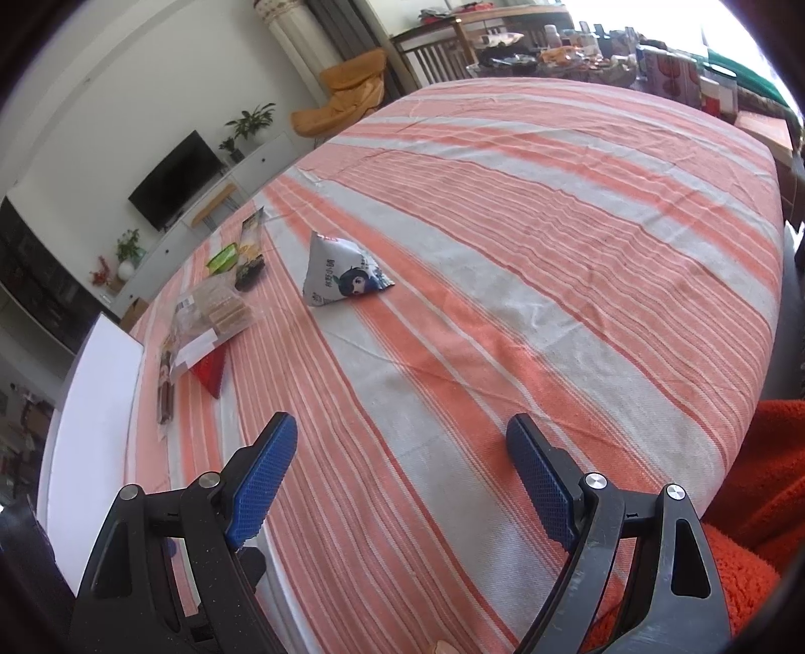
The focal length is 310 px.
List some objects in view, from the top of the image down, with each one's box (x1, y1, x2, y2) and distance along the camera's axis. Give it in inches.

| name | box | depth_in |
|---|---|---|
| tan leather chair | [291, 48, 386, 140] | 71.4 |
| green potted plant | [225, 103, 275, 144] | 82.3 |
| black television | [129, 131, 223, 229] | 79.5 |
| white cabinet | [230, 132, 299, 197] | 90.4 |
| green potted plant | [219, 136, 245, 164] | 82.8 |
| clear plastic bag | [234, 207, 266, 292] | 11.8 |
| white cabinet | [111, 221, 209, 316] | 87.6 |
| green package | [206, 243, 238, 275] | 14.5 |
| clear plastic bag | [170, 271, 257, 381] | 9.6 |
| red triangular packet | [190, 343, 227, 399] | 8.8 |

